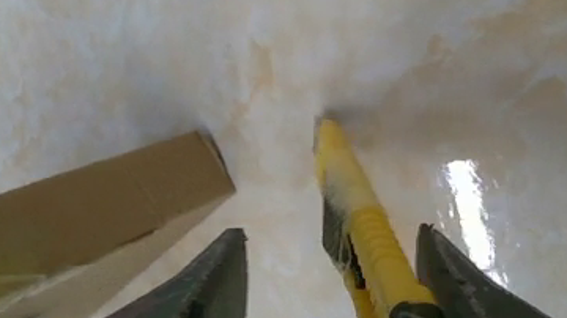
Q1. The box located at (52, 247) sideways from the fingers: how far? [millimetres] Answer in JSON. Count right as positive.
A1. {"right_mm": -95}

